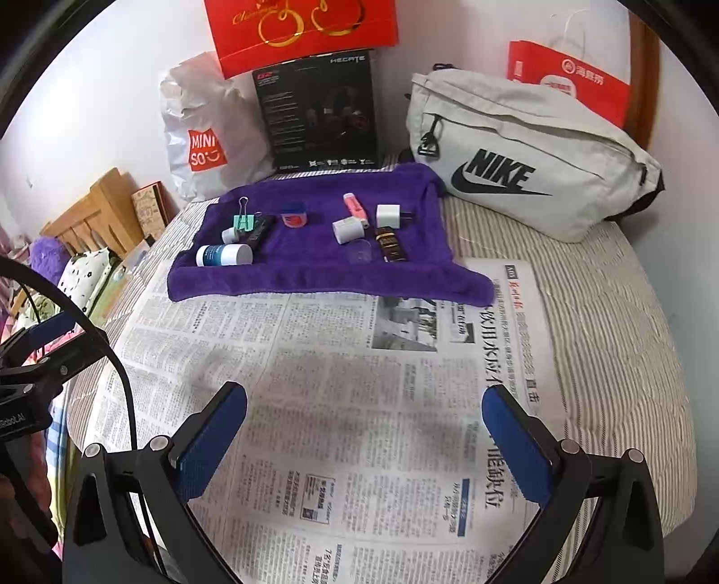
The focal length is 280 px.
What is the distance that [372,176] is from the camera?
0.39 metres

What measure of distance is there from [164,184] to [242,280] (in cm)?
71.0

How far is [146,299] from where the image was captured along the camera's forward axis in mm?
327

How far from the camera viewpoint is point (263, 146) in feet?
1.49

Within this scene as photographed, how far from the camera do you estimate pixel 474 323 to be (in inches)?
10.06

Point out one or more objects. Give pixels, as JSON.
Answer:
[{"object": "striped bed", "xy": [619, 324]}]

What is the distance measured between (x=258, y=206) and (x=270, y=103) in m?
0.20

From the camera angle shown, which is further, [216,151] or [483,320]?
[216,151]

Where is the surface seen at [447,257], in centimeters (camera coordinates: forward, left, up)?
(26.3, -8.2, 4.8)

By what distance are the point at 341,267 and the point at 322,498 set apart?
0.682ft

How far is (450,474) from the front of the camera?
175mm

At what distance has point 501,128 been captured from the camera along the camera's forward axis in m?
0.28

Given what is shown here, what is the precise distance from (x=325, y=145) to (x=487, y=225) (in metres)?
0.32

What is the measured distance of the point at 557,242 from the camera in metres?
0.32

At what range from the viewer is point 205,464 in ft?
0.22

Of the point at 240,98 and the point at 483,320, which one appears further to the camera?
the point at 240,98

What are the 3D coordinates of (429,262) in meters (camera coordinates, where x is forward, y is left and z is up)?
(0.269, -0.064, 0.044)

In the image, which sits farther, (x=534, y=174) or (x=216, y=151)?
(x=216, y=151)
